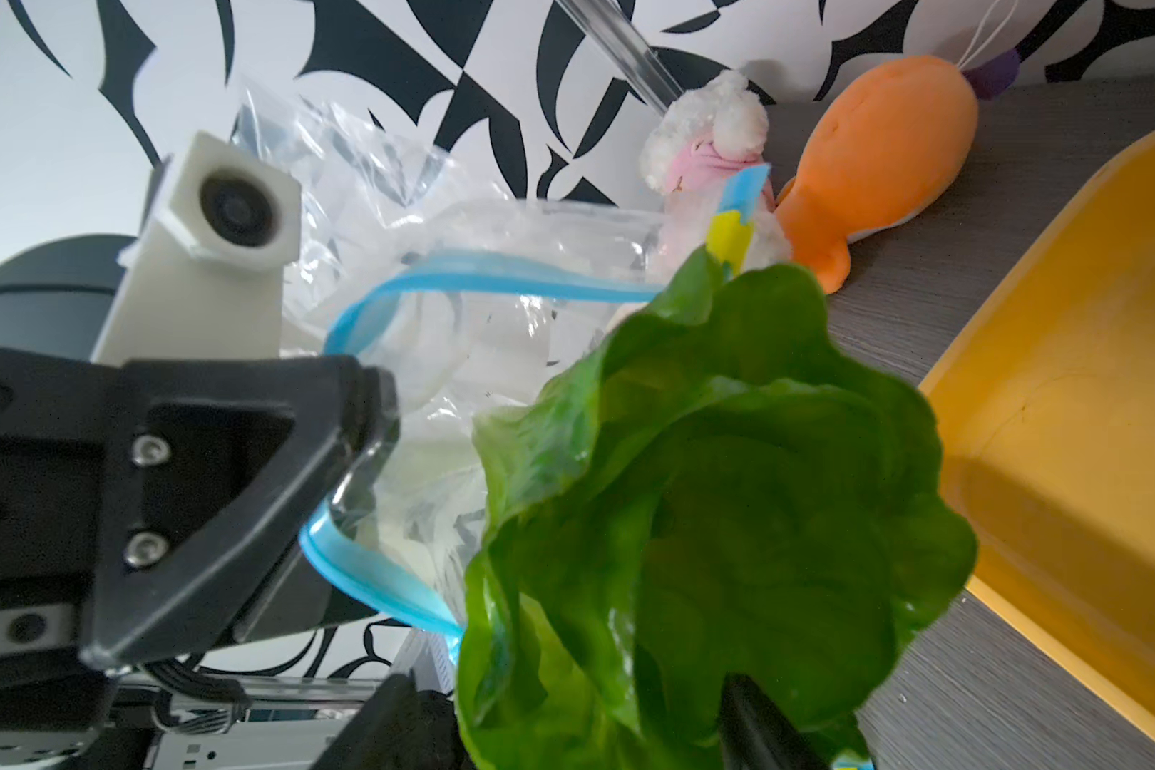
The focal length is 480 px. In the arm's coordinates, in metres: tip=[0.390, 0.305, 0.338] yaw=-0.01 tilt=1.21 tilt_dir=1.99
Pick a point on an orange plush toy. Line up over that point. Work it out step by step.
Orange plush toy: pixel (875, 148)
Going straight down, the gripper lands at: (994, 733)
Offset right in the picture ≈ 0.077 m (measured parallel to the ground, though from here the point appears left of the landing spot)
Offset up in the picture ≈ 0.325 m
Picture right, in the arm's axes = (cos(yaw), sin(yaw)) = (cos(-0.01), sin(-0.01)) = (1.000, -0.010)
Picture up, in the arm's axes = (-sin(yaw), cos(yaw)) = (0.010, 1.000)
Move = offset right · picture right + offset up · picture up = 0.077 · (1.000, -0.010) + 0.325 · (0.010, 1.000) = (0.080, 0.324) m
Target = tip + move = (0.390, 0.305) + (0.080, 0.324) = (0.470, 0.629) m
Length of the move = √(0.080² + 0.324²) = 0.334 m
Lined up already (within 0.02 m)? 0.334 ≥ 0.02, so no
